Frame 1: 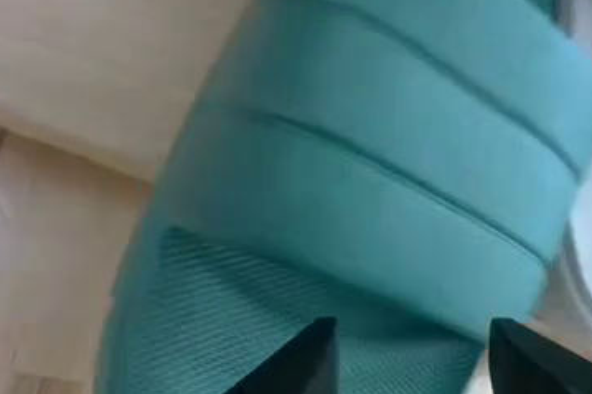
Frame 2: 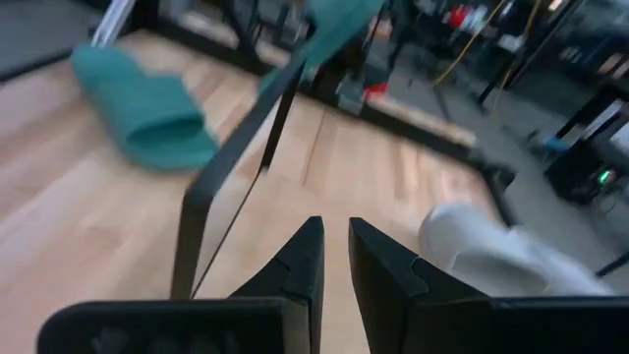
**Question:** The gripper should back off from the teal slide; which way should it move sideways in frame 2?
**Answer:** right

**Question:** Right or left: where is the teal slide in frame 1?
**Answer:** right

